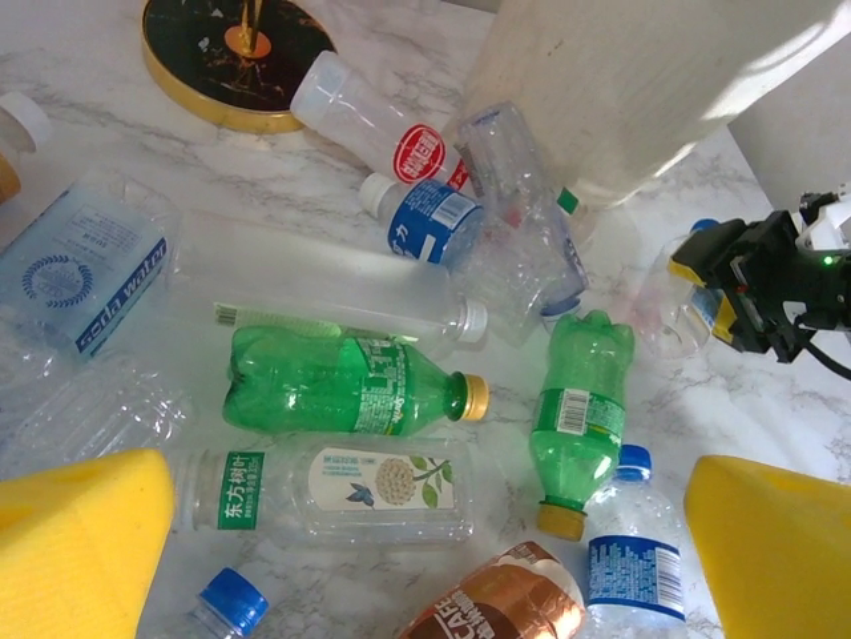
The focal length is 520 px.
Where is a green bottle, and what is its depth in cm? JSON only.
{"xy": [575, 442], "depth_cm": 34.4}
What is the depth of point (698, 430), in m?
0.46
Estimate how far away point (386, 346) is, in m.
0.31
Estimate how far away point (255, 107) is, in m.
0.40
